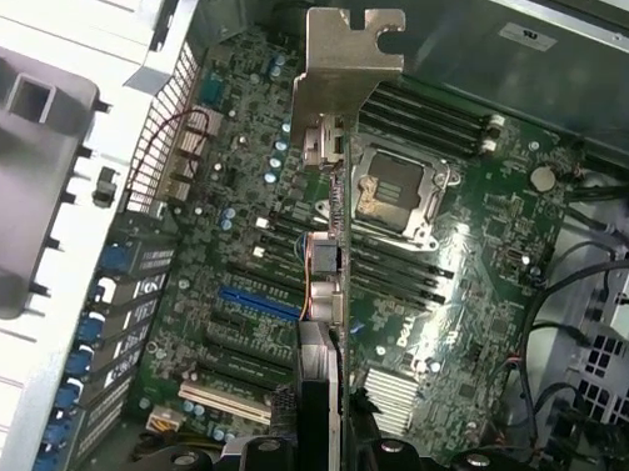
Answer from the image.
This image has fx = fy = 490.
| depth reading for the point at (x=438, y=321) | 16 inches |
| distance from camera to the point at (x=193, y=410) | 15 inches |
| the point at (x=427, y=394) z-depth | 15 inches |
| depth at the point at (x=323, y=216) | 15 inches |
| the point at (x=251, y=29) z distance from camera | 15 inches |
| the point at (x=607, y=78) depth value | 12 inches |
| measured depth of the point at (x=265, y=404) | 15 inches |
